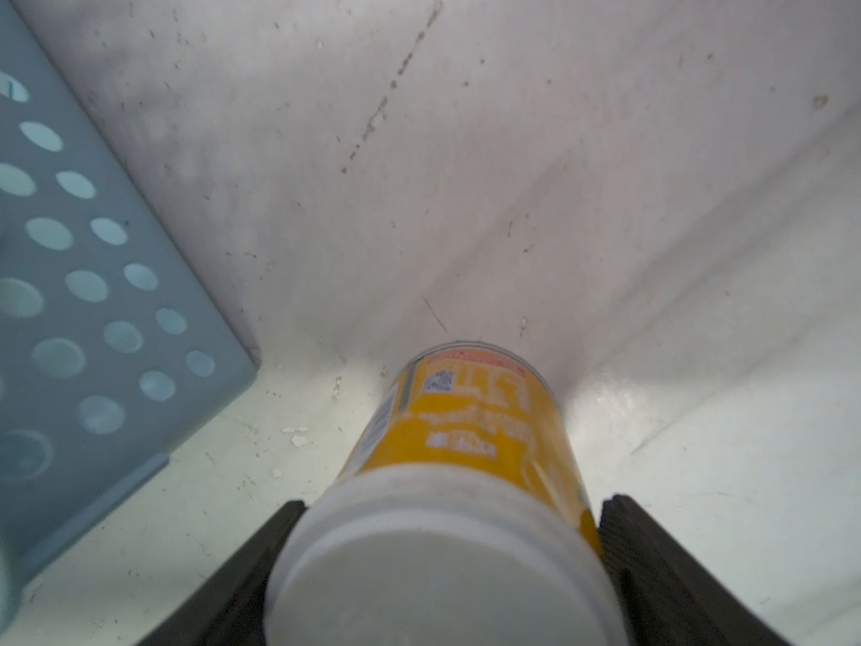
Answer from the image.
**Question:** how much to nudge the hand left or right for the light-blue basket at pixel (x=101, y=257)
**Answer:** 9.9 cm to the left

**Question:** How far does the TCP still need to travel forward to reach the level of the light-blue basket at pixel (x=101, y=257)?
**Answer:** 3.5 cm

**Question:** To point my fingers straight at the light-blue basket at pixel (x=101, y=257), up or down in my image?
**Answer:** up

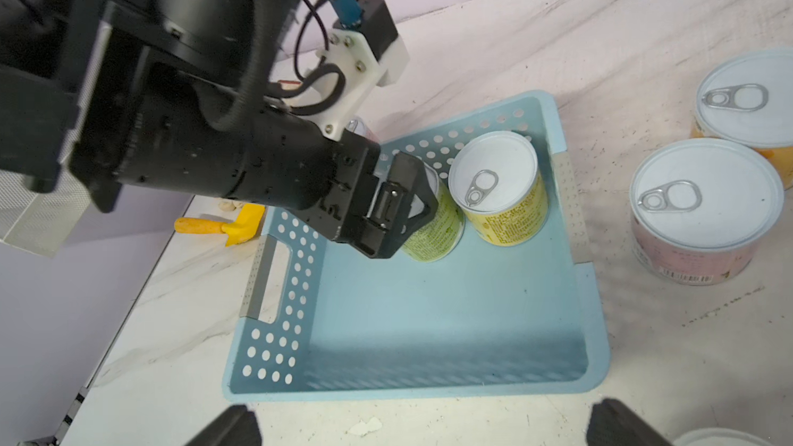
**Question:** how much to nudge the hand left or right for the light-blue perforated plastic basket at pixel (x=412, y=392)
**Answer:** 0.6 cm to the left

**Question:** How far does the TCP still need to travel forward to reach the level of the light-blue perforated plastic basket at pixel (x=412, y=392)?
**Answer:** 9.1 cm

